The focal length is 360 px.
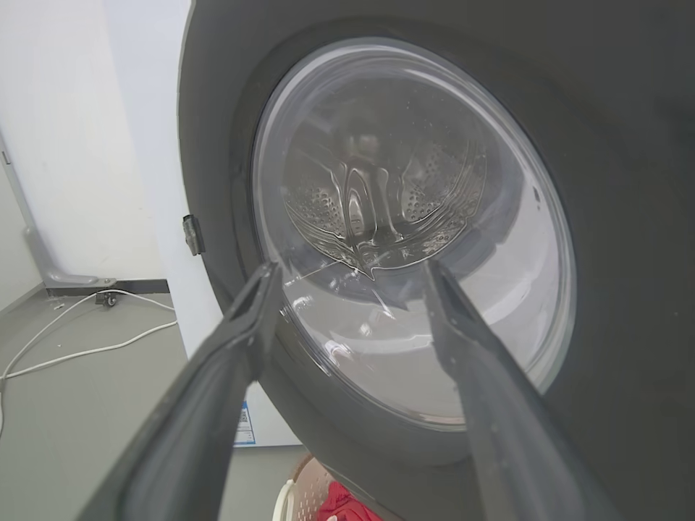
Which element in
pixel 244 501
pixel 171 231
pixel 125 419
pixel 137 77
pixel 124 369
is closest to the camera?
pixel 137 77

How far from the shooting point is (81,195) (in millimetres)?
1034

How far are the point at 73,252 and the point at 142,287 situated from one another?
0.23 m

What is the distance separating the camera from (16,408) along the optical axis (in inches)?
30.83

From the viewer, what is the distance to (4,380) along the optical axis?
0.86 meters

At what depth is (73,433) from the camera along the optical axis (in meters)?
0.73

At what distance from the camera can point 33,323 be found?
105.1cm

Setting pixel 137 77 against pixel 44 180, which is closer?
pixel 137 77

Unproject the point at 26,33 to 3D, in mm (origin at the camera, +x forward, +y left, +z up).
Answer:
(830, 783, 553)

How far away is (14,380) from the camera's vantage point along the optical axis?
0.86 metres

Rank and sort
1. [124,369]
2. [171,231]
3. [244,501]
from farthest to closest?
[124,369], [244,501], [171,231]

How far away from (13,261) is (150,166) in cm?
95.6

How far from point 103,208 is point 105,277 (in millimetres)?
242

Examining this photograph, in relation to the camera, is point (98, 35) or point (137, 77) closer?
point (137, 77)

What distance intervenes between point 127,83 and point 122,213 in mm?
803

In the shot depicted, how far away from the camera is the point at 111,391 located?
82.5 cm

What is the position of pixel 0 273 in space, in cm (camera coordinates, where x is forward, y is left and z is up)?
(98.0, 96.3, -3.6)

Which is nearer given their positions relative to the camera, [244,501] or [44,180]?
[244,501]

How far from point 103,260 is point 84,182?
0.25 m

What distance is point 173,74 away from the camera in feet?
1.23

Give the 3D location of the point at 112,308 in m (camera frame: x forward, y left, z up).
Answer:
(1.118, 0.729, -0.149)

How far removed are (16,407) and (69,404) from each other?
12.1 cm

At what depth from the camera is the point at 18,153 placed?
38.48 inches
